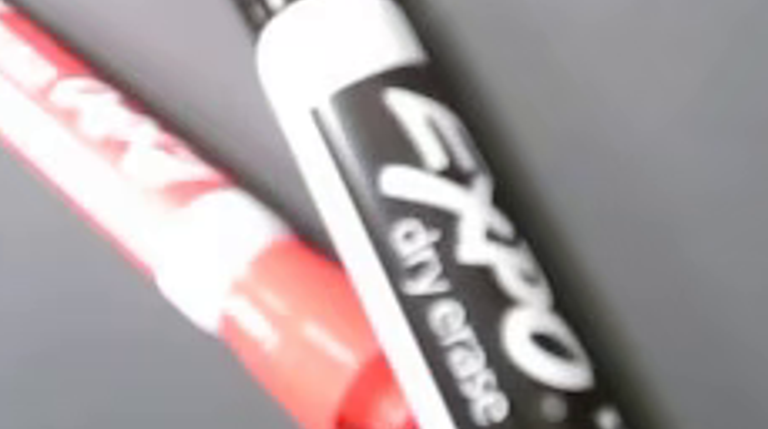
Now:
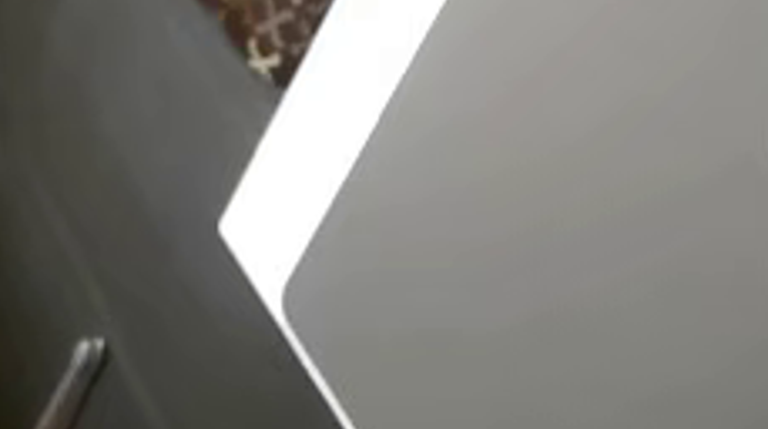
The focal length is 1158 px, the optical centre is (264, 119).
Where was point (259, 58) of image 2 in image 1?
out of view
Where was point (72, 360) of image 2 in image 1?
out of view
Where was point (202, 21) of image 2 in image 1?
hidden
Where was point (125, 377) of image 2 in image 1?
out of view
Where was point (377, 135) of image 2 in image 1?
out of view
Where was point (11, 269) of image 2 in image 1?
out of view
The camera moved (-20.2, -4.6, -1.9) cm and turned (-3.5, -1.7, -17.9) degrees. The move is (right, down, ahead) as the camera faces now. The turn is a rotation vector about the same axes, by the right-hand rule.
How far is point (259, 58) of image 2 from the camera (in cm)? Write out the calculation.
Same point in image 1: out of view, so can't triangulate
Depth by eye: about 74.2 cm
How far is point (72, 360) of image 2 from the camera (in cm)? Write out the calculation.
Same point in image 1: out of view, so can't triangulate
Depth by eye: about 214.9 cm
